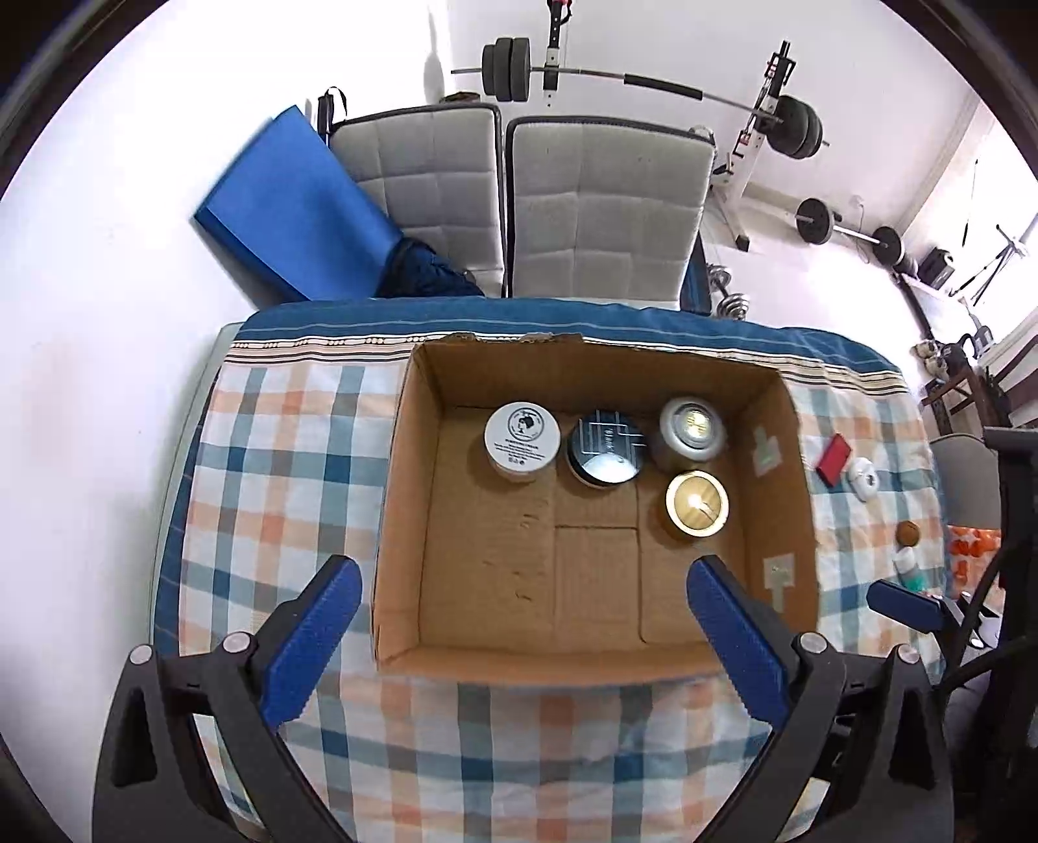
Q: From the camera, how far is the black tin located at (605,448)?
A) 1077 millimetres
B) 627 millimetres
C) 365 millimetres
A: C
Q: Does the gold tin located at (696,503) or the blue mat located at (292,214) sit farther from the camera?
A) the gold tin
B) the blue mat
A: B
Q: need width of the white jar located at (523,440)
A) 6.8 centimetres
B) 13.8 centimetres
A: A
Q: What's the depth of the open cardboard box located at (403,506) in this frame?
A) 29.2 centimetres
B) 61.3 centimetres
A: A
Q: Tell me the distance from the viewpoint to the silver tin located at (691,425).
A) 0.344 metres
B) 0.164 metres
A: A
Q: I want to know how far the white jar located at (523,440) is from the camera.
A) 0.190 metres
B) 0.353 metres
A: B
